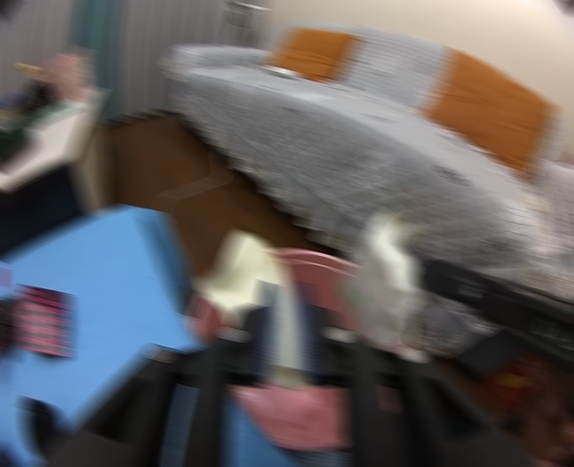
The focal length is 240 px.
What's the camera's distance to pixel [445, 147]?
Roughly 17.1 inches

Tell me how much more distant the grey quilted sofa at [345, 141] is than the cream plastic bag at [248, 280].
Roughly 14.2 inches

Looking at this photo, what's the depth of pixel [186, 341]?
Roughly 6.8 inches

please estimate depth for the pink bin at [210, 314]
Roughly 9.8 inches

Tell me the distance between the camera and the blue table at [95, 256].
Roughly 8.3 inches

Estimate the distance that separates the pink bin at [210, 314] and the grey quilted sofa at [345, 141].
Roughly 17.5 inches

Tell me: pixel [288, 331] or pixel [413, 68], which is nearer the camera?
Pixel [288, 331]

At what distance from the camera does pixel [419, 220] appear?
Roughly 16.5 inches

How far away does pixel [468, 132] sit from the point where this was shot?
Roughly 24.5 inches

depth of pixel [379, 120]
Roughly 18.6 inches

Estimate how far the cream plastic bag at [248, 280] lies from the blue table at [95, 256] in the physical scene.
Roughly 8.6 inches

